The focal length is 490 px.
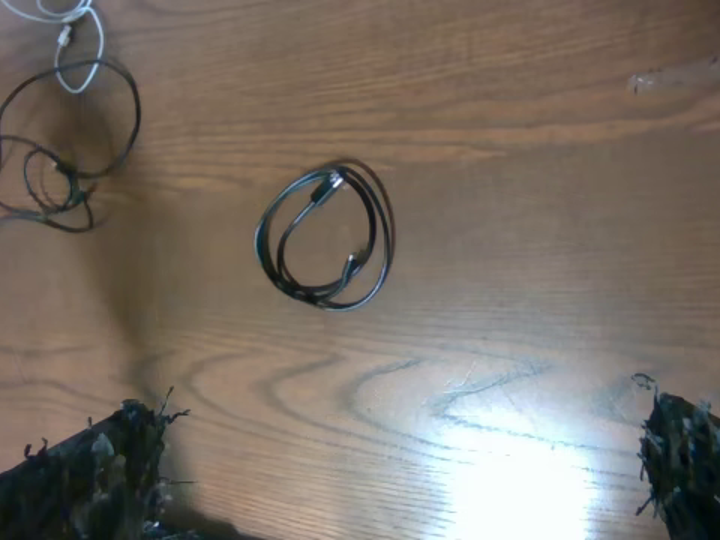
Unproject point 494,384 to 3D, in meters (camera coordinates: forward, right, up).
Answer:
(0.416, 0.117, -0.100)

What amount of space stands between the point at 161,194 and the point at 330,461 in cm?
36.5

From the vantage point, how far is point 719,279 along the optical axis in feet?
1.118

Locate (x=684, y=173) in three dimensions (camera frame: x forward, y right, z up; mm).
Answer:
(351, 246, 73)

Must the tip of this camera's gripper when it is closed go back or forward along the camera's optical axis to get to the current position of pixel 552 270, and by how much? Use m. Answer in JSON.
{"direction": "forward", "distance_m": 0.300}

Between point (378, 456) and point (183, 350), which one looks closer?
point (378, 456)

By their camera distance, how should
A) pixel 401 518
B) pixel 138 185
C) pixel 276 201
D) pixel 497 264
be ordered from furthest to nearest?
pixel 138 185 > pixel 276 201 > pixel 401 518 > pixel 497 264

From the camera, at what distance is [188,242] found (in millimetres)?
575

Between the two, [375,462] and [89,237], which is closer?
[375,462]

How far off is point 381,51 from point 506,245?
22.2cm

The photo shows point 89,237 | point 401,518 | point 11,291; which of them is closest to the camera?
point 401,518

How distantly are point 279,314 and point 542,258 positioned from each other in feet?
0.886

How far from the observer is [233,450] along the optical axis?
0.546 metres

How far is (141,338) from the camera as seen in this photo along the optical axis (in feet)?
1.997

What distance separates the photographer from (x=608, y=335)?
1.230 feet

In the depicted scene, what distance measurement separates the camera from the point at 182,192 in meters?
0.580

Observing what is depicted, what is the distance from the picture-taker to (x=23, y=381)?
715mm

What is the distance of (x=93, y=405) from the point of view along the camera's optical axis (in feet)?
2.129

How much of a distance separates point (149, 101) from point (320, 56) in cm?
24.1

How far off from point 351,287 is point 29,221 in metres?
0.518

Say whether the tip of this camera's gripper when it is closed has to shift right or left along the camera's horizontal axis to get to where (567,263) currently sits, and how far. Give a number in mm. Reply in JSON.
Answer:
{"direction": "right", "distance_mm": 165}

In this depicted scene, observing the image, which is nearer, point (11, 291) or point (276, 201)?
point (276, 201)

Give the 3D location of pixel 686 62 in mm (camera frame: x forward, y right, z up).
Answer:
(350, 248, 158)

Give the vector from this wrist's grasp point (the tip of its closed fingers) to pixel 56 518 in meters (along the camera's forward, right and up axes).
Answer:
(-0.021, -0.050, -0.002)

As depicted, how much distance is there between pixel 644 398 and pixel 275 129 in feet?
1.401

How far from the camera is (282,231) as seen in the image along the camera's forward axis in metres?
0.516

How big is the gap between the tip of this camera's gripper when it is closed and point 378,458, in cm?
40.0
